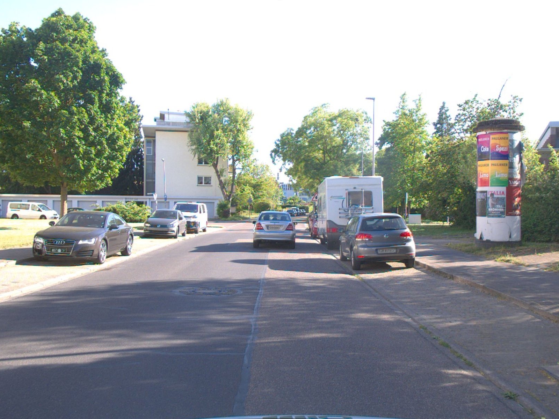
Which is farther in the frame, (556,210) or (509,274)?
(556,210)

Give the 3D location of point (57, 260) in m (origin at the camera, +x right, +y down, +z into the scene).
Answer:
(-6.52, 1.42, 16.57)

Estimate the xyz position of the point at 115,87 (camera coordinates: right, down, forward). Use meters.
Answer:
(-8.98, -6.36, 30.81)

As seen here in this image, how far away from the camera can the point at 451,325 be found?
8081 millimetres

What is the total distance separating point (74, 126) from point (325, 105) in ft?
167

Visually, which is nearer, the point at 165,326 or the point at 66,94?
the point at 165,326

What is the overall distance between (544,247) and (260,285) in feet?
36.1

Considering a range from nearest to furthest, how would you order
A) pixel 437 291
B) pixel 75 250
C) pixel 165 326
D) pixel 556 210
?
pixel 165 326, pixel 437 291, pixel 75 250, pixel 556 210

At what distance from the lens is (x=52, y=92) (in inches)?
1132

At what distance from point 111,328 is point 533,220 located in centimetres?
1870

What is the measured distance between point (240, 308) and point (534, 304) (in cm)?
468

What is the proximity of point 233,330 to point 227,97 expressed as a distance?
70812 millimetres

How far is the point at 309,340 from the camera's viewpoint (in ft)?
22.2

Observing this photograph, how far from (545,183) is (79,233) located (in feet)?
58.0

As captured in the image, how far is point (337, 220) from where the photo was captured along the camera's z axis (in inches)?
858

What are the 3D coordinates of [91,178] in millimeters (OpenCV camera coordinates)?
(-10295, -1637, 30831)

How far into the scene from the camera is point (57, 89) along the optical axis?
2863 centimetres

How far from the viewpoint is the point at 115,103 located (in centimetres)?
3044

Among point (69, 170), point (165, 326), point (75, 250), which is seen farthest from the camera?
point (69, 170)

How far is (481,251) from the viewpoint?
18.0 m

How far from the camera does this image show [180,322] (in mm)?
7838

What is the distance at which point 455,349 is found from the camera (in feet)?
22.0

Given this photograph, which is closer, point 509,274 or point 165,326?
point 165,326
